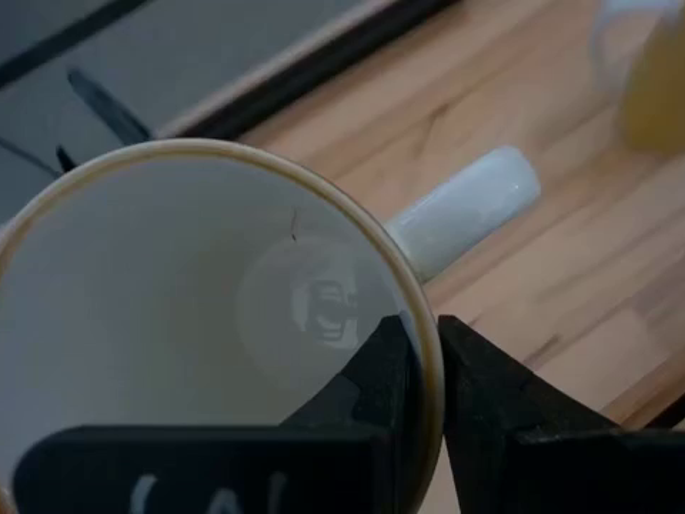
depth of pixel [219, 261] (cm) = 12.3
Distance (pixel [191, 453], pixel [197, 330]) (cm) = 9.7
distance camera to pixel [197, 330] (cm) = 12.8
pixel [494, 396] camera depth (cm) = 6.6
farther from camera (pixel [266, 397] vs pixel [500, 363]) = pixel [266, 397]
pixel [219, 261] ↔ pixel [500, 363] distance (cm) = 7.7
